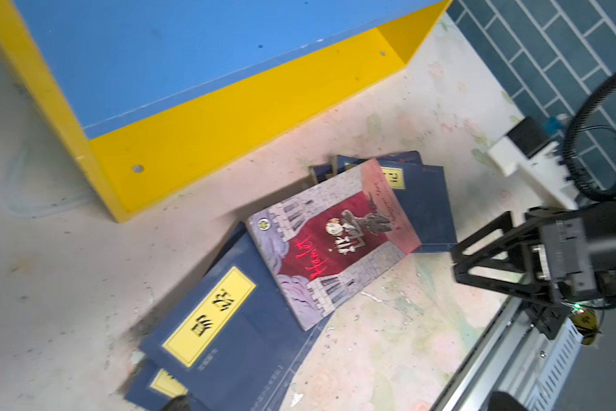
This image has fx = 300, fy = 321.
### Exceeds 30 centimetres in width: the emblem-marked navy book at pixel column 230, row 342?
No

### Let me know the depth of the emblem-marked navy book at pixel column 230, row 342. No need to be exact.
Roughly 30 centimetres

